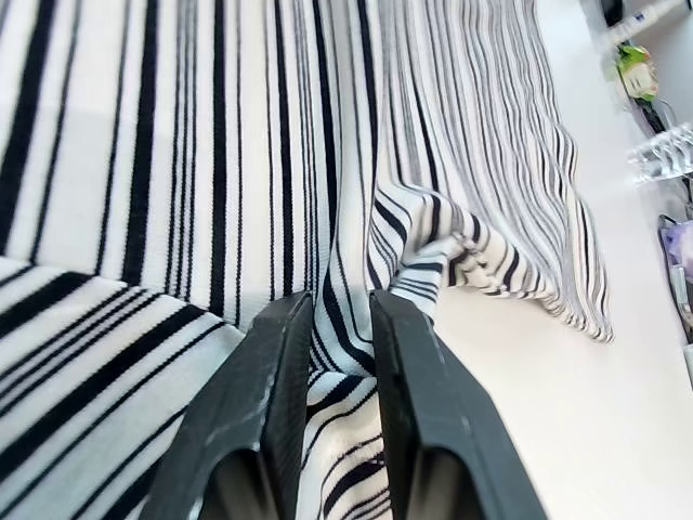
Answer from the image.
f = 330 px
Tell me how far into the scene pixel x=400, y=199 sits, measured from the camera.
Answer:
130 mm
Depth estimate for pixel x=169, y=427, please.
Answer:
75 mm
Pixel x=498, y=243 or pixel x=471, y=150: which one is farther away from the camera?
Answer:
Pixel x=471, y=150
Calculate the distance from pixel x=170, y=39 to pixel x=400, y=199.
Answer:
88 mm
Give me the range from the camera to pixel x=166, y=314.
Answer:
81 mm
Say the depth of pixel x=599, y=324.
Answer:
253 mm
